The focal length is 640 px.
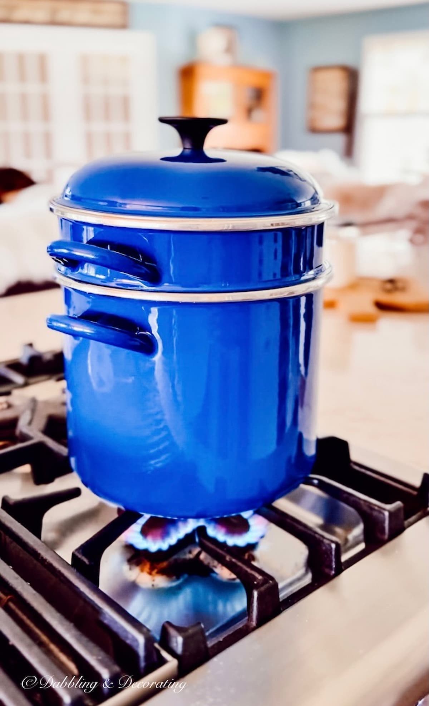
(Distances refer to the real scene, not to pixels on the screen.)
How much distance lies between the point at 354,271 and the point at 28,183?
4084mm

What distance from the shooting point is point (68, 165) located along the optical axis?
5.16m

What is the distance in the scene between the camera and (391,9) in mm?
5742

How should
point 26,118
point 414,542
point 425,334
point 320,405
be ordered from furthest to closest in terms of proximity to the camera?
point 26,118 > point 425,334 > point 320,405 > point 414,542

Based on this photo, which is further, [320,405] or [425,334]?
[425,334]

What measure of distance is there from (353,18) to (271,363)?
6.48 metres

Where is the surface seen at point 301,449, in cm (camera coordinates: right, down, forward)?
(7, 7, 48)

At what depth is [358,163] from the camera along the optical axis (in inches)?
243

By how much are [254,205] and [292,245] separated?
40 millimetres

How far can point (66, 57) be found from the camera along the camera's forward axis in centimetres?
515

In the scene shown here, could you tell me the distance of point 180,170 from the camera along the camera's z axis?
0.41 metres

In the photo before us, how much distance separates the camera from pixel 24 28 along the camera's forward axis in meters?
4.91

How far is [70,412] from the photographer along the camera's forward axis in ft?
1.62

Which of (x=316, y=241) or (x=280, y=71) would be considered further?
(x=280, y=71)

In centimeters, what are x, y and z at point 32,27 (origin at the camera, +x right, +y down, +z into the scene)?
(-140, -250, 492)

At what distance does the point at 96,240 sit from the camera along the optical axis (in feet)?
1.36

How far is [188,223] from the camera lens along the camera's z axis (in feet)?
1.25

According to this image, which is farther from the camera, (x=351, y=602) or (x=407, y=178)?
(x=407, y=178)

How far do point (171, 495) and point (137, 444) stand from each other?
42 millimetres

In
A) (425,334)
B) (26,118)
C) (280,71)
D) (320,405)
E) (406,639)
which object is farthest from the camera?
(280,71)

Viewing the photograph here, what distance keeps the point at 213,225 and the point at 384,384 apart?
497mm

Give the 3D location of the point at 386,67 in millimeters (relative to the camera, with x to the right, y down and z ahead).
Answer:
(1590, -2640, 5930)

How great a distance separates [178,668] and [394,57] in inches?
254
